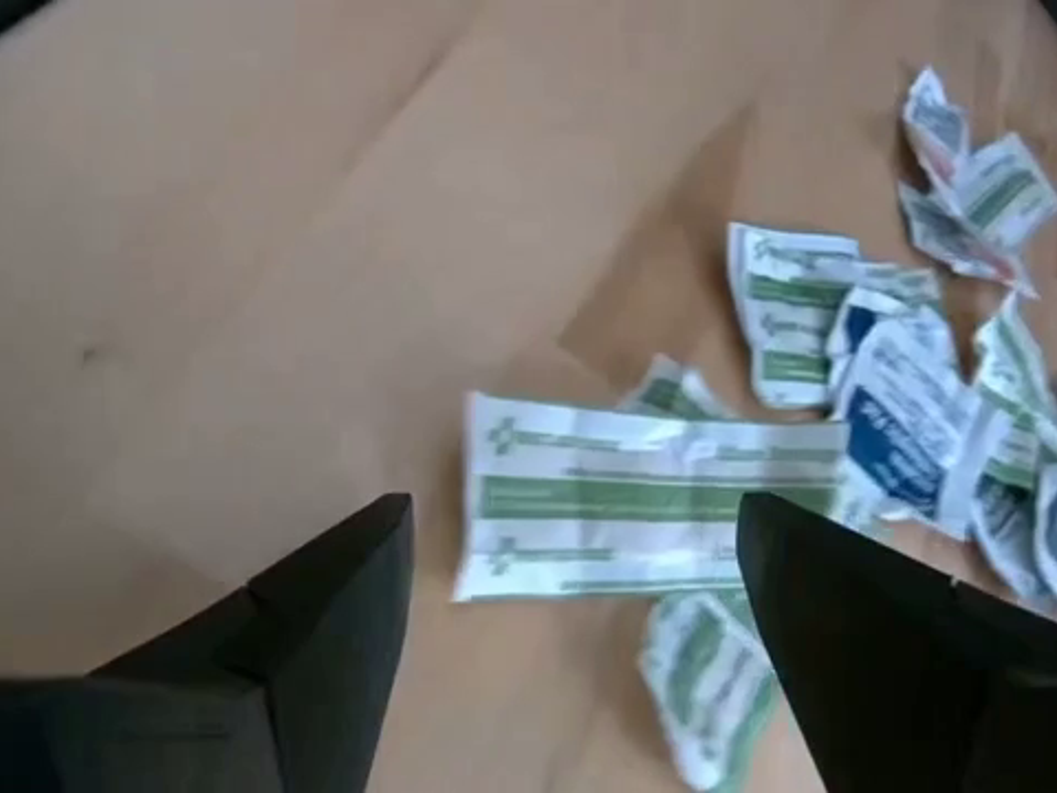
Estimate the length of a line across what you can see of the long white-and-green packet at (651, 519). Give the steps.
Physical size ~ 3.5 cm
Edge pixels: (647, 594), (658, 416)
Size in the image = sqrt((658 - 647)**2 + (594 - 416)**2) = 178 px
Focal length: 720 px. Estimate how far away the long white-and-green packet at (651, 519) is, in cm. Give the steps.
Depth = focal length * physical size / size in the image = 720 * 3.5 / 178 = 14.2 cm
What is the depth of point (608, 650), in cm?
13.2
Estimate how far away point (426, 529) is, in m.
0.121
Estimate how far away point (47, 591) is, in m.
0.092
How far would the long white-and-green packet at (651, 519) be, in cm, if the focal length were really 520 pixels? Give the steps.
Depth = focal length * physical size / size in the image = 520 * 3.5 / 178 = 10.2 cm
